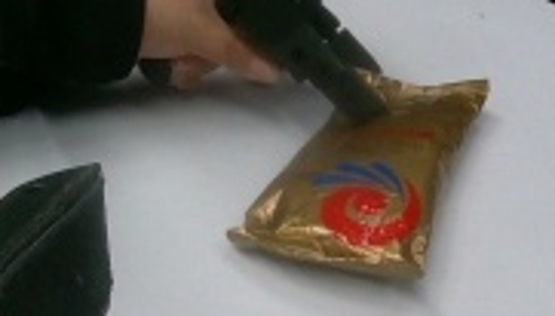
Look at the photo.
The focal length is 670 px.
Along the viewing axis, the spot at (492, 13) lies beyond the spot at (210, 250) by 24.9 centimetres.
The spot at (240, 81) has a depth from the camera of 46.9 centimetres.
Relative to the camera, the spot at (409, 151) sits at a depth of 35.9 centimetres.
